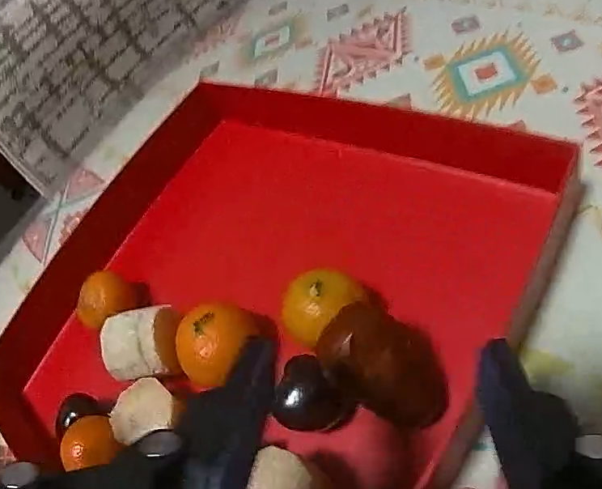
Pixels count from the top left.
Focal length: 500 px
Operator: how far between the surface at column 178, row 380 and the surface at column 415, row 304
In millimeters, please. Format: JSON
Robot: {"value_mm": 111}
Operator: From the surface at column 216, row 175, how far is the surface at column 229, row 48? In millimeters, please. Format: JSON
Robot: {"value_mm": 162}
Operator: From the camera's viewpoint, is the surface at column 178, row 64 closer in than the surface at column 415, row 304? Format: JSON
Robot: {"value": false}
